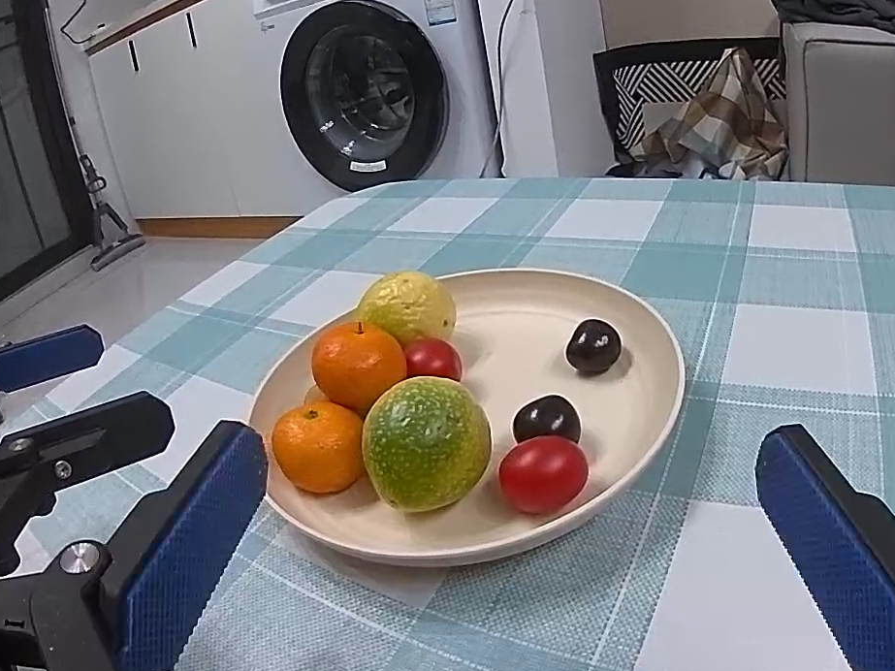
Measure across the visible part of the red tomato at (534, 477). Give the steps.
Actual size ≈ 3.1 cm
Opposite edges: (504, 493), (584, 453)
Apparent size = √((584 − 504)² + (493 − 453)²) = 89 px
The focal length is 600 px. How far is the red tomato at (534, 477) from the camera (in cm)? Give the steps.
Depth = focal length × actual size ÷ apparent size = 600 × 3.1 ÷ 89 = 20.9 cm
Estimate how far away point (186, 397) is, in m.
0.318
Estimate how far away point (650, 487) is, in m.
0.216
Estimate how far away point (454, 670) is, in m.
0.156
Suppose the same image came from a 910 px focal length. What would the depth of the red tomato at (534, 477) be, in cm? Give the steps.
Depth = focal length × actual size ÷ apparent size = 910 × 3.1 ÷ 89 = 31.7 cm
